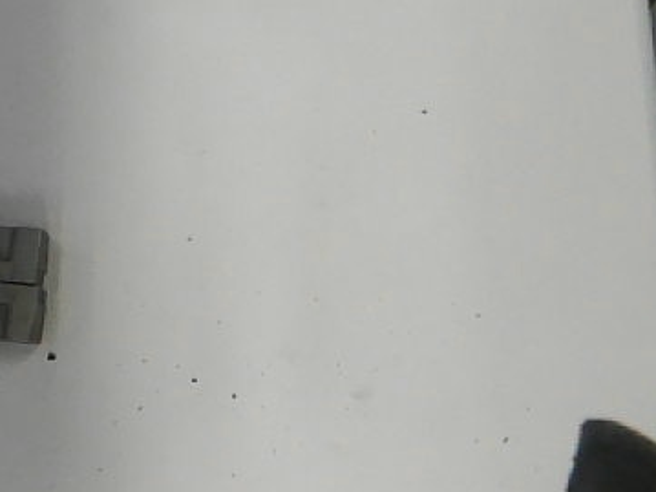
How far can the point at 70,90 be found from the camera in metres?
0.305

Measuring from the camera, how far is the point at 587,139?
1.055 ft

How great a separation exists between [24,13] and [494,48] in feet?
0.539

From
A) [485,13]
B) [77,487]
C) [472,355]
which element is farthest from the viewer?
[485,13]

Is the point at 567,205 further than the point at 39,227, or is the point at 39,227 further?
the point at 567,205

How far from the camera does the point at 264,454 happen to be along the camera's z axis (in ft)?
0.949

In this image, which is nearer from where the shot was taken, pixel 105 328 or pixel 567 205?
pixel 105 328

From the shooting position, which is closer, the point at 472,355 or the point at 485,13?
the point at 472,355

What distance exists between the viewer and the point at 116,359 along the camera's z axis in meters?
0.289

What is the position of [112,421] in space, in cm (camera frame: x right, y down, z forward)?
(-7.0, 5.7, 28.6)

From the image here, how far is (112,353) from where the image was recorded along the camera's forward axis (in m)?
0.290

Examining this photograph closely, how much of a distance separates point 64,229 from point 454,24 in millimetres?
153

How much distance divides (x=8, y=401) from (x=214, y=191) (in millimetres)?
98

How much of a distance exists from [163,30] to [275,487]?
0.161 m

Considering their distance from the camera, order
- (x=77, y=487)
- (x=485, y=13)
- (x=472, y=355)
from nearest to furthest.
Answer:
1. (x=77, y=487)
2. (x=472, y=355)
3. (x=485, y=13)

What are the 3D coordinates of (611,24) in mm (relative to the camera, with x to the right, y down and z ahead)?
(98, -77, 331)

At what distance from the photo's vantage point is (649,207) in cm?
31.9

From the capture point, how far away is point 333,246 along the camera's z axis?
1.001ft

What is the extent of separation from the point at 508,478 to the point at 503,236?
0.080 m

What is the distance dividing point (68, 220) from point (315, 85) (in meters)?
0.097

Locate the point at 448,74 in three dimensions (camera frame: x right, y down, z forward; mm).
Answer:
(41, -59, 321)

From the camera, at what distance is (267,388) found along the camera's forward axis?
0.294 metres

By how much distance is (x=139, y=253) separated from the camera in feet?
0.974
